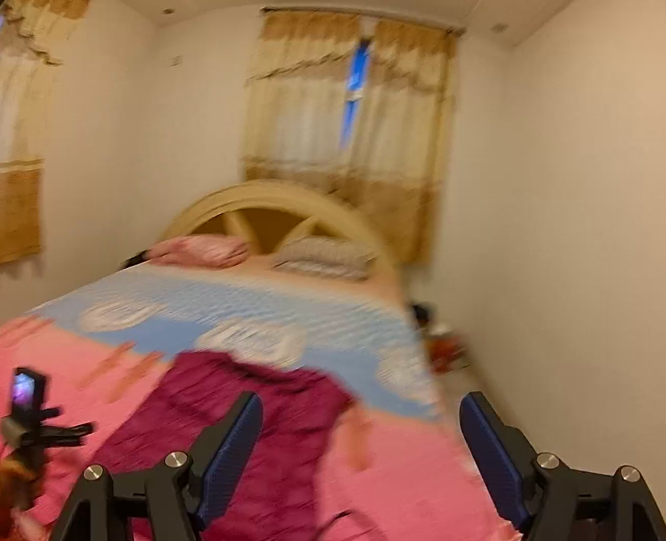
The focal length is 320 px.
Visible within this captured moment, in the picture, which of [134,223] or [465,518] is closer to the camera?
[465,518]

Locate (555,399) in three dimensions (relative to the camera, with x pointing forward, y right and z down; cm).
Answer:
(110.1, 100.8, 55.9)

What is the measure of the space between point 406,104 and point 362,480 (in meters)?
2.134

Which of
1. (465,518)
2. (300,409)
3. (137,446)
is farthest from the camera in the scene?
(300,409)

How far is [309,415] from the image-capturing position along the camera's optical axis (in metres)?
0.597

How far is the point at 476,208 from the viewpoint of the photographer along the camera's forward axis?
201.2 cm

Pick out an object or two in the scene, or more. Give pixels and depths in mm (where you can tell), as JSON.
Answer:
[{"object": "jacket", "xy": [288, 453], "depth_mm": 495}, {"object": "wall", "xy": [614, 265], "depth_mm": 874}, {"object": "bedspread", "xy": [408, 497], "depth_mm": 429}, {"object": "dark cable", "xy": [317, 537]}]

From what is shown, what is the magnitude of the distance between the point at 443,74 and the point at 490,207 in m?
1.012

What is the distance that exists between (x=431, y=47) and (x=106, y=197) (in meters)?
2.683

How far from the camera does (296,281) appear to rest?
1658mm

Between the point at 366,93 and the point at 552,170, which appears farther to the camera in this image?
the point at 366,93

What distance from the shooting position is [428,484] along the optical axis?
1.501 ft

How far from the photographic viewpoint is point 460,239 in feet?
6.773

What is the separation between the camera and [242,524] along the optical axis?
13.49 inches

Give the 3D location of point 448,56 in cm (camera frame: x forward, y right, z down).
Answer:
(179.9, 76.4, -156.7)

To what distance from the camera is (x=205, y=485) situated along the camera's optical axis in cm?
6.6

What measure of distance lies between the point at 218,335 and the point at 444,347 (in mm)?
1621

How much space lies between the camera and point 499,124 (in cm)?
188.6
